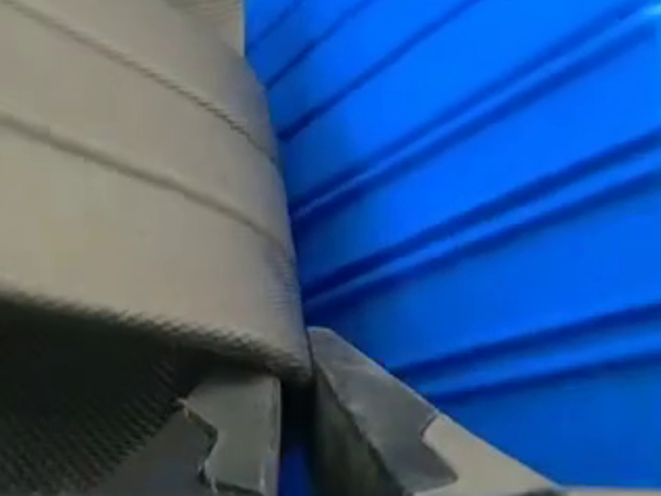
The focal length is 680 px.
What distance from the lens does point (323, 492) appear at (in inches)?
3.27

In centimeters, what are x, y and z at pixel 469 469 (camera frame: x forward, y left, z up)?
(6.5, -1.2, -2.0)

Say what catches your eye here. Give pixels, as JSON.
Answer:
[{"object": "close bin wall", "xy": [553, 170]}]

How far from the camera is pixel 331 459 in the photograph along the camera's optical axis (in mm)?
79

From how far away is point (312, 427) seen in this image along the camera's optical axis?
87mm

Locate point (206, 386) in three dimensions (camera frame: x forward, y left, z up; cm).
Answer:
(8.1, 1.5, -1.7)

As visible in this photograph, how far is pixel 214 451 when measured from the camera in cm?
6.4

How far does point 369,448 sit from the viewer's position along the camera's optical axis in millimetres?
68

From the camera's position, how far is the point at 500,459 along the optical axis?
2.66 inches

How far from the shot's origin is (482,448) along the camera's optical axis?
0.229 ft

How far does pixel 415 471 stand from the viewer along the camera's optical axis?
0.208ft
